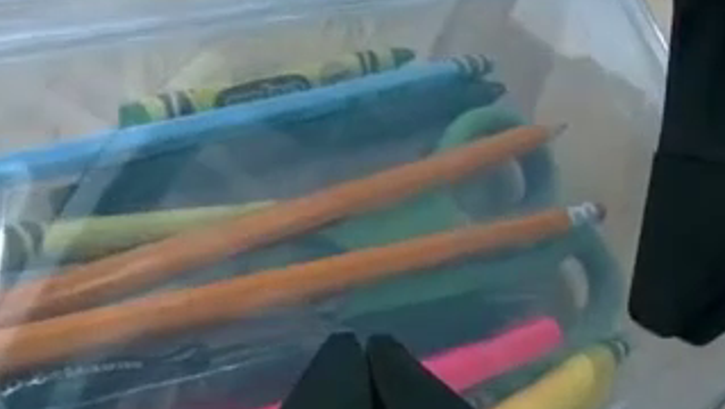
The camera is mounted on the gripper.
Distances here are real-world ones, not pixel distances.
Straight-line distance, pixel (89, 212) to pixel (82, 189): 0.2 inches.
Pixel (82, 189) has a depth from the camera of 5.6 inches.
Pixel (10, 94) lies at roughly 5.5 inches from the camera.
